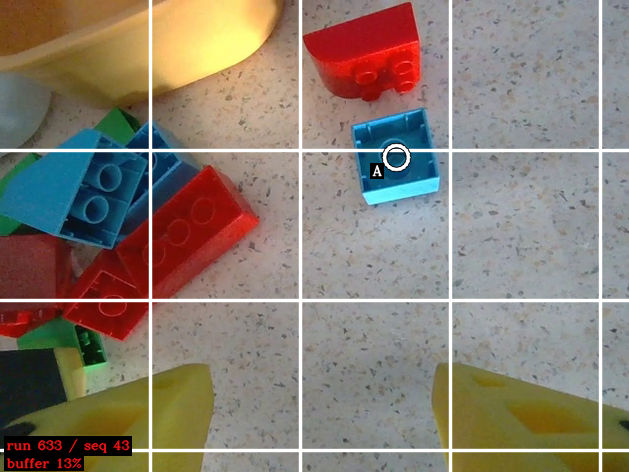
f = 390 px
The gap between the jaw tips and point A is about 11 centimetres.
